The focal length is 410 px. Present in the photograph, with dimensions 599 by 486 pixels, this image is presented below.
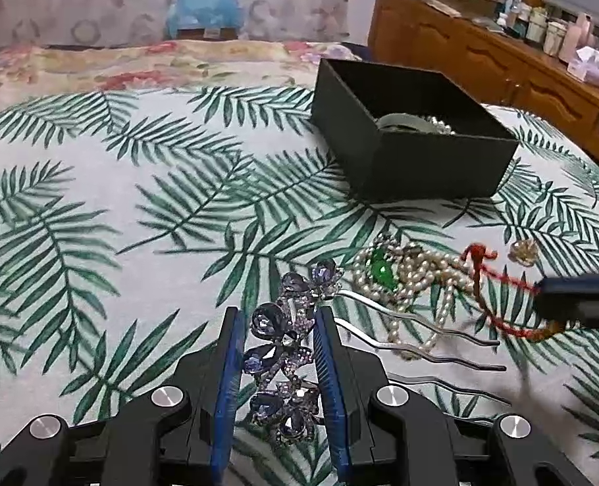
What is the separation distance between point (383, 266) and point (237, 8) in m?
2.025

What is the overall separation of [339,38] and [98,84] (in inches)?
60.62

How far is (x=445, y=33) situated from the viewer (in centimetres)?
160.7

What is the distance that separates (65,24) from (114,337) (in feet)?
6.886

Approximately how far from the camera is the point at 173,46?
124.5 centimetres

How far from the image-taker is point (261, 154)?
297mm

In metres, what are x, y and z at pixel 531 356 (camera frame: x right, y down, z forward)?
(0.134, 0.067, 0.200)

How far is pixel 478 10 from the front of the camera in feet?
4.956

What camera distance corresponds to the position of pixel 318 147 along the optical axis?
0.316 metres

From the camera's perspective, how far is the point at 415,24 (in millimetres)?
1790

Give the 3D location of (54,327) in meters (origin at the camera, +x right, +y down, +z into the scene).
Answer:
(-0.116, 0.042, 0.165)

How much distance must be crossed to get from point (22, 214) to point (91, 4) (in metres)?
1.965

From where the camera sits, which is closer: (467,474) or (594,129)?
(467,474)

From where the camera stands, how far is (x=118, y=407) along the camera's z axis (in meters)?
0.146

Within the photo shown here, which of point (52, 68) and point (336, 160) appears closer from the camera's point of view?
point (336, 160)

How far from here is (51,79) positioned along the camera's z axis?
98.3 centimetres
